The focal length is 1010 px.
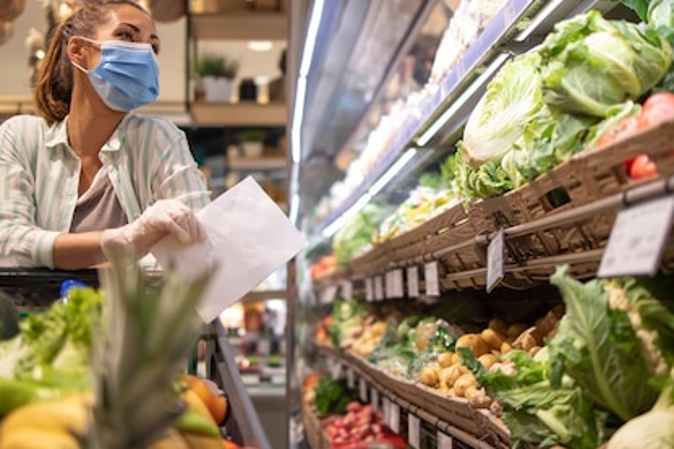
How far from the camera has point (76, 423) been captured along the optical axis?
1173mm

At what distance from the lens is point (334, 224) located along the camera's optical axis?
586 cm

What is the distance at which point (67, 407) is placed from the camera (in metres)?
1.21

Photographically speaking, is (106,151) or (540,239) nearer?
(540,239)

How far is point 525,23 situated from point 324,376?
4211mm

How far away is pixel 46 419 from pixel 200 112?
7.26 m

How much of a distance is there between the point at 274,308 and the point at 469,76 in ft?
21.1

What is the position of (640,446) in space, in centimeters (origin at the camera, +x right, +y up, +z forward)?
(47, -34, 156)

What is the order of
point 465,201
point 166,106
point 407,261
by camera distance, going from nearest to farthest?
point 465,201
point 407,261
point 166,106

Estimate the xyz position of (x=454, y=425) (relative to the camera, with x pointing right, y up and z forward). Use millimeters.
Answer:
(318, -544, 2755)

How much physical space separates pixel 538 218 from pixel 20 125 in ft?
4.95

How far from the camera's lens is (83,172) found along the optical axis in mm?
2805

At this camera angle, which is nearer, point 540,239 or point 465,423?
point 540,239

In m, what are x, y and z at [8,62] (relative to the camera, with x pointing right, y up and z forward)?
(-3.52, 1.74, 10.73)

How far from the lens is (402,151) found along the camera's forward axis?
147 inches

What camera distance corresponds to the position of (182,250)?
2.21 metres

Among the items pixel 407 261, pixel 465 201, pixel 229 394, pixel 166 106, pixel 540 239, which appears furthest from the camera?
pixel 166 106

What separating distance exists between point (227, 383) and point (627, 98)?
92 cm

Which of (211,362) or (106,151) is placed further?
(106,151)

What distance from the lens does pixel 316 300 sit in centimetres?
773

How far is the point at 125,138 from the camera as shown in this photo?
9.20ft

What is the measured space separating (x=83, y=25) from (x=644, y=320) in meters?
1.84

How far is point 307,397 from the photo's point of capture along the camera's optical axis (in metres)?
6.43
